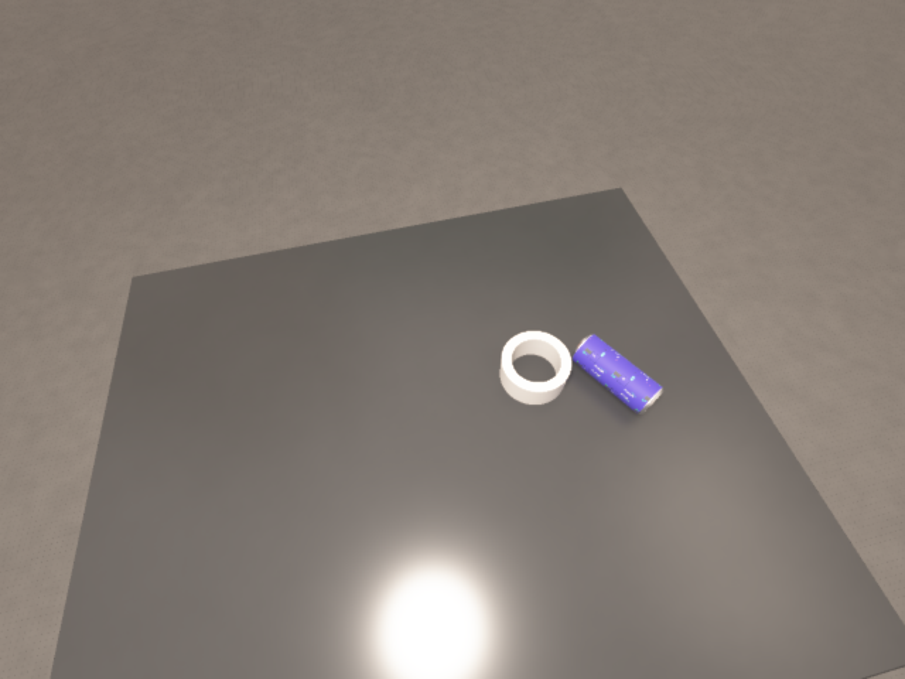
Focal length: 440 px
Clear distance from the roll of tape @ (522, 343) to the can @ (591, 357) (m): 0.011
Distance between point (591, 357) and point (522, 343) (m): 0.106
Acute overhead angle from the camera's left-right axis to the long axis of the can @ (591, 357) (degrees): 48
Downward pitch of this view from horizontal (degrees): 58
